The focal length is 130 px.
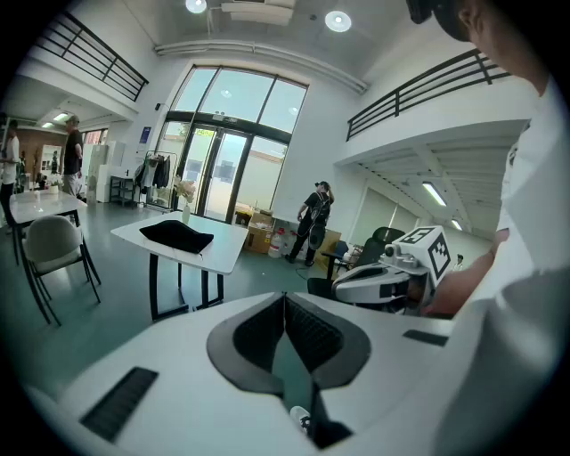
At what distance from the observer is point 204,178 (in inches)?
120.38

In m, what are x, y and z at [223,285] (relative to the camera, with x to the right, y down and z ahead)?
(-0.733, 0.721, 1.462)

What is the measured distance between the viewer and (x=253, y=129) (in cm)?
297.4

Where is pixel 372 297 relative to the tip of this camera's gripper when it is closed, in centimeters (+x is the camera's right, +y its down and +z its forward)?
(10.9, 4.4, 3.9)

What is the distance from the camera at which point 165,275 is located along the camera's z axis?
113.9cm

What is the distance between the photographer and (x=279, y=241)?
266.8 cm

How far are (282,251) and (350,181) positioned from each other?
103.51 inches

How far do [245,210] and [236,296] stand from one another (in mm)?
2318

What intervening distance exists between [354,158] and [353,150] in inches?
7.14

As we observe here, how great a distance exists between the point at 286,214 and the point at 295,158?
54.99 inches

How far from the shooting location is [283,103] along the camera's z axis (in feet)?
9.538

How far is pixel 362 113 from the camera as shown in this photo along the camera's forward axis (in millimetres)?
2385

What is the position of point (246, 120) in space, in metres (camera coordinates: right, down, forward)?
(-0.994, -2.706, 2.877)

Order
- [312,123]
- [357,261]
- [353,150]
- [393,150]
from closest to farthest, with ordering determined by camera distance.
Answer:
[357,261]
[393,150]
[353,150]
[312,123]

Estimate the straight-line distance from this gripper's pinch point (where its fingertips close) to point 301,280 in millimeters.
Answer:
2174

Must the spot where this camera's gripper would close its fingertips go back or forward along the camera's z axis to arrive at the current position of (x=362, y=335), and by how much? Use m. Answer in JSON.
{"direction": "back", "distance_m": 0.066}

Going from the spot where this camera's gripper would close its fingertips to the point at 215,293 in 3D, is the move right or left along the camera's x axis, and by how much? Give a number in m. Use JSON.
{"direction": "left", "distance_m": 0.751}

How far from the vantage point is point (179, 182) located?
74.2 cm

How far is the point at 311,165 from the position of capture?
3180mm

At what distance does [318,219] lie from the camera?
2335 mm

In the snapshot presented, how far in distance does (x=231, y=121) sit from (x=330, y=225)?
12.515 feet

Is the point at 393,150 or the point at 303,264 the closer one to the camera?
the point at 393,150

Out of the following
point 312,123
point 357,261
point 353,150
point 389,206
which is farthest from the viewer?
point 389,206

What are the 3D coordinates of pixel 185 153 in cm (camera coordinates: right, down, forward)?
(-259.8, -189.1, 280.6)

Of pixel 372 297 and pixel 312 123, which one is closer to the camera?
pixel 372 297

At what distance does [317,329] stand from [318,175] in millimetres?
3558

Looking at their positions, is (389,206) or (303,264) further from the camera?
(389,206)
